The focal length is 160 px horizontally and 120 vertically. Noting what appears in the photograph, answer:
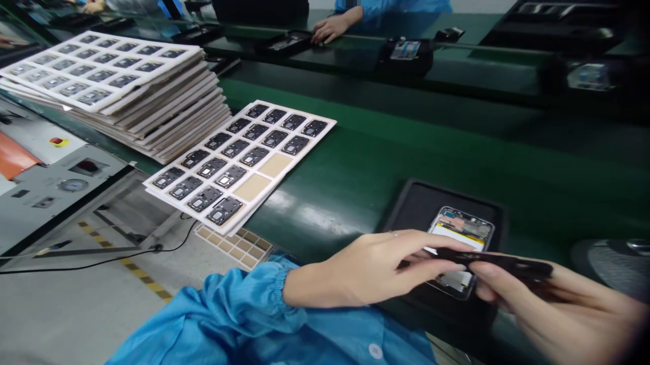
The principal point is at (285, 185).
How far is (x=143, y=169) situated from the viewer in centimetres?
41.7

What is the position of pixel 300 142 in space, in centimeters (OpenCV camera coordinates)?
(3.4, -13.0, 37.7)

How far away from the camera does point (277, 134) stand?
0.402 m

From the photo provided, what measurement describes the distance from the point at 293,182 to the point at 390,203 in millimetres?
193

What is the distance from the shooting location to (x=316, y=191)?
1.087 ft

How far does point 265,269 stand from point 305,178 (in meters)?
0.221

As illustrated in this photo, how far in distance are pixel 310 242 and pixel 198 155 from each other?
36.0cm

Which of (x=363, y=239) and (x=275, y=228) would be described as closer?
(x=363, y=239)

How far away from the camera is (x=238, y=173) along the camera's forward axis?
1.177 ft

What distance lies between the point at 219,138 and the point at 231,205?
0.779 feet

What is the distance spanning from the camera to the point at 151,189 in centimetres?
36.2

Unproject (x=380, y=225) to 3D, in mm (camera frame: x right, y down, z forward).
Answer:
(172, 98, 295)

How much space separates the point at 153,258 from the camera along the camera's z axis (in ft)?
3.390

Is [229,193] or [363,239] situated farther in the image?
[229,193]

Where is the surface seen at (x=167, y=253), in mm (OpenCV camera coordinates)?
(-737, 573, 1026)

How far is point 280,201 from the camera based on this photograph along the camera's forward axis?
329 mm

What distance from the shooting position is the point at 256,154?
14.88 inches

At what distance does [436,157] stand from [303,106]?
0.383m

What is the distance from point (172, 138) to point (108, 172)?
0.386 metres

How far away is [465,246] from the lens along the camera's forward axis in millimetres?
154
